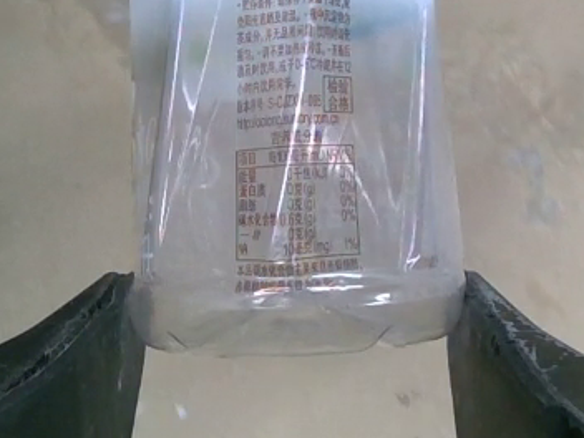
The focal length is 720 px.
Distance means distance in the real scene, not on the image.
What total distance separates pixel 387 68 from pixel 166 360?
1.050 ft

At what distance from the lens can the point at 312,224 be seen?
11.2cm

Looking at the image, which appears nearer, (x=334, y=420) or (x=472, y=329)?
(x=472, y=329)

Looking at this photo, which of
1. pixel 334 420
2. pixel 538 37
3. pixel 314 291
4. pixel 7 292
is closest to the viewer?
pixel 314 291

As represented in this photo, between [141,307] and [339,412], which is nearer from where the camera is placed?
[141,307]

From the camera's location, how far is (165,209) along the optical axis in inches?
4.62

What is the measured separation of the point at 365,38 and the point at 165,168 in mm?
39

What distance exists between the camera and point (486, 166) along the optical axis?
48.1 centimetres

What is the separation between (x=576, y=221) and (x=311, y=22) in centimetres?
43.0

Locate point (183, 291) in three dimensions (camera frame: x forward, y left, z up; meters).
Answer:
(0.114, 0.017, -0.011)

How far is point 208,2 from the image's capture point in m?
0.115

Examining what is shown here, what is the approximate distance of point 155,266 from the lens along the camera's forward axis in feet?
0.384

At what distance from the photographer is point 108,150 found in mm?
417

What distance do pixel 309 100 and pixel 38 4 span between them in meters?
0.358

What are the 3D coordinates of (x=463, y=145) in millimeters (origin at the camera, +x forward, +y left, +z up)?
(478, -117, 50)

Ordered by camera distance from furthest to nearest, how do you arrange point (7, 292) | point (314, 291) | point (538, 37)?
point (538, 37) → point (7, 292) → point (314, 291)

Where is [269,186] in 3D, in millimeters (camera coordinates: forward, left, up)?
(113, 3, 5)

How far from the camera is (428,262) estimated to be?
0.115 meters

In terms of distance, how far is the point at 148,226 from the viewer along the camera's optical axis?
0.390ft

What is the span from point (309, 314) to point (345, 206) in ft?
0.058

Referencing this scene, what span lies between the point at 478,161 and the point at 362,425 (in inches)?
7.43

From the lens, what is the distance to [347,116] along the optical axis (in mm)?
114

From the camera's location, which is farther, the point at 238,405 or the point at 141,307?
the point at 238,405
